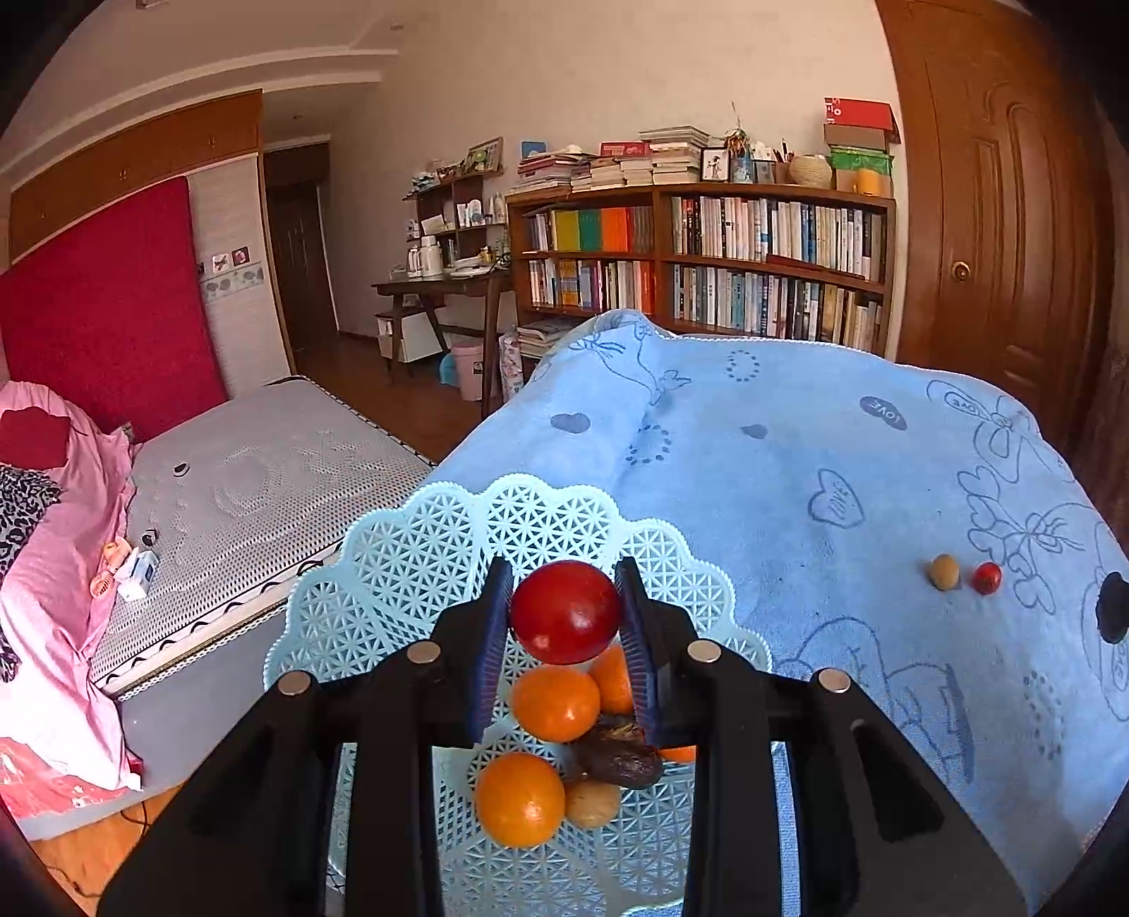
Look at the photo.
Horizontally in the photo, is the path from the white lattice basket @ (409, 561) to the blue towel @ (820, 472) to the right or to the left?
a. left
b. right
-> b
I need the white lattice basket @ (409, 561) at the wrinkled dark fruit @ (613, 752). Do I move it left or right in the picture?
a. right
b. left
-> a
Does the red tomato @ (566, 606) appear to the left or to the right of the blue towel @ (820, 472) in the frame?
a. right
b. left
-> b
